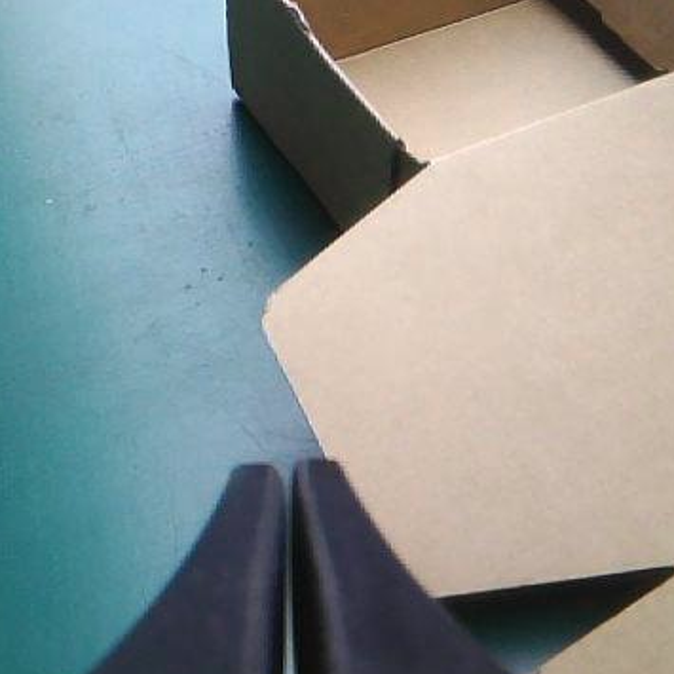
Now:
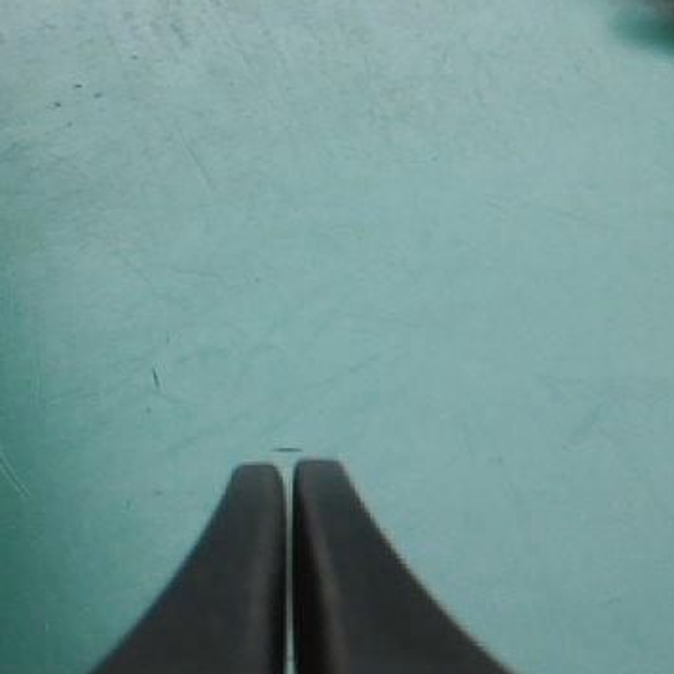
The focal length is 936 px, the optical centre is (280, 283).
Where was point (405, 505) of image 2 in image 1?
hidden
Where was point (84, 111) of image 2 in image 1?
[209, 292]
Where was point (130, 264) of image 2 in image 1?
[246, 431]
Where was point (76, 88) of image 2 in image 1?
[203, 272]
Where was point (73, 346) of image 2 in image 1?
[201, 503]
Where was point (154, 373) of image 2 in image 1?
hidden
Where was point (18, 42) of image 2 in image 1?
[156, 231]
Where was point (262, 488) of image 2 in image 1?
on the gripper
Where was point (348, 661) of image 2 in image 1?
on the gripper
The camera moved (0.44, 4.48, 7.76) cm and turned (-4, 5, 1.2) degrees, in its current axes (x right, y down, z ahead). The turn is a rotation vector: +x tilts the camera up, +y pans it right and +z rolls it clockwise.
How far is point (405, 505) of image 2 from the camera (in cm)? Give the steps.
In image 1: hidden, so can't triangulate
Depth by eye: about 29.3 cm
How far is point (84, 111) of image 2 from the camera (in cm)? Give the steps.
In image 1: (209, 292)
Lens distortion: small
With the camera's turn undone = (209, 292) rotated by (4, -5, -1.2) degrees = (125, 229)
Disparity in y = 229 - 111 = 118 px
Pixels from centre = 229 - 283 = -54 px
Depth = (focal length * move down - pixels from centre * move ahead) / disparity = (936 * 4.48 - (-54) * 7.76) / 118 = (4193.28 - (-419.04)) / 118 = 4612.32 / 118 = 39.1 cm
